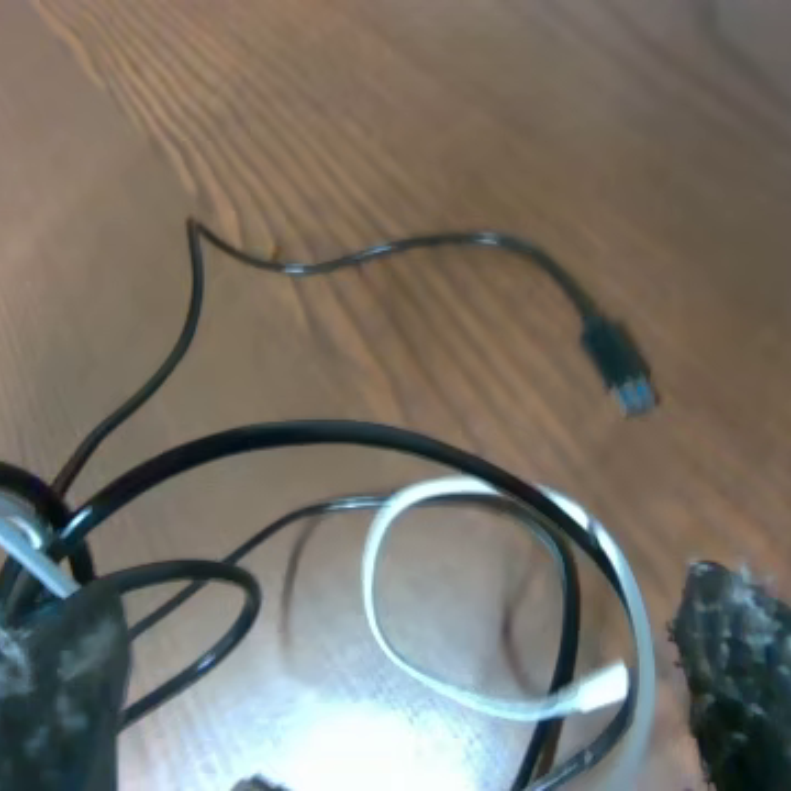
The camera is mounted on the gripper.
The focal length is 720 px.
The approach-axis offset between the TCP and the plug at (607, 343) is 20.1 cm.
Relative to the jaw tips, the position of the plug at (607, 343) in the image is higher.
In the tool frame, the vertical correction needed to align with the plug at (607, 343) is 3.1 cm down.
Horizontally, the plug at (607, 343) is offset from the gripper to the right.
